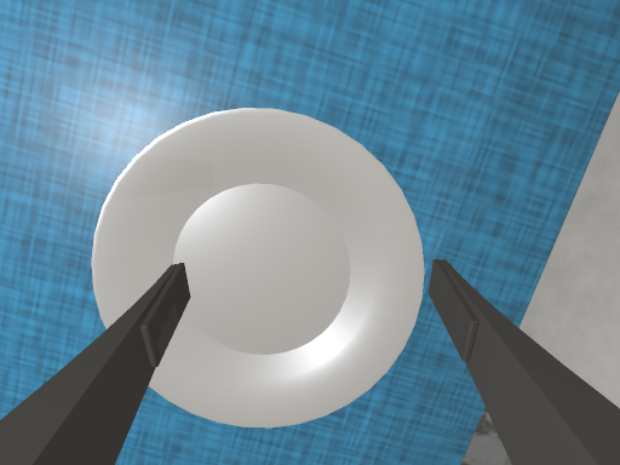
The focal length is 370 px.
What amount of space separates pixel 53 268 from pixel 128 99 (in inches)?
5.39

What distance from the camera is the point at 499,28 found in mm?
248

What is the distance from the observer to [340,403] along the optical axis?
0.891 ft

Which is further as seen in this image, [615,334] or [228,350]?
[615,334]

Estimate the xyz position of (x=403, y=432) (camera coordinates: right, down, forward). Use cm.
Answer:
(7.7, 16.4, 30.2)

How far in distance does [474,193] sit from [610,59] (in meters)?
0.125

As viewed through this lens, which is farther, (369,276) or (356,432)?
(356,432)

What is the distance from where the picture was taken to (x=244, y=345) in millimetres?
283

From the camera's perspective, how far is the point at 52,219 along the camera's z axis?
0.882ft

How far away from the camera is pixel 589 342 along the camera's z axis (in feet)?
1.898

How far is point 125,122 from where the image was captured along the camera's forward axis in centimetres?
25.7

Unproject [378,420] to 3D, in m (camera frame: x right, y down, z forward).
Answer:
(0.056, 0.153, 0.300)

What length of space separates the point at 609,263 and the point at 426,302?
19.19 inches

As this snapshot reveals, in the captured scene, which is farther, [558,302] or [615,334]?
[558,302]

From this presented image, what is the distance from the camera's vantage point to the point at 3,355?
288 mm

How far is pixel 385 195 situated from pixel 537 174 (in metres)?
0.115

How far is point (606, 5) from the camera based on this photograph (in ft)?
0.806
